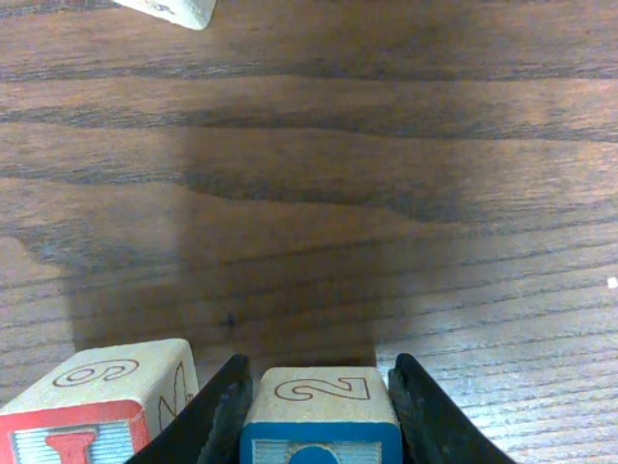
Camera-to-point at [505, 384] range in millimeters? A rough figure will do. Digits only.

108

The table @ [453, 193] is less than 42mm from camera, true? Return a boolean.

False

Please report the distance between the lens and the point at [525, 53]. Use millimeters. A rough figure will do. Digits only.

98

